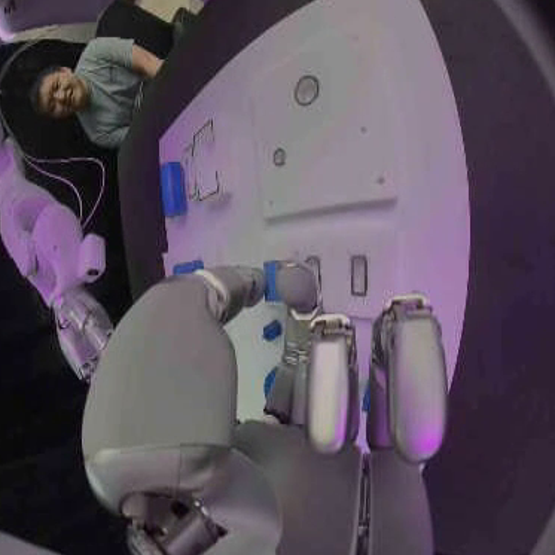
Input: I want the one farther from the camera, the surface at [215, 226] or the surface at [319, 213].
Output: surface at [215, 226]
Input: I want the one farther from the camera, the surface at [299, 204] or the surface at [223, 247].
Output: surface at [223, 247]
Input: I want the one farther from the camera, the surface at [284, 180] or the surface at [216, 226].
Output: surface at [216, 226]
Input: What is the depth value of the surface at [411, 265] in mm? Number only.
Output: 123
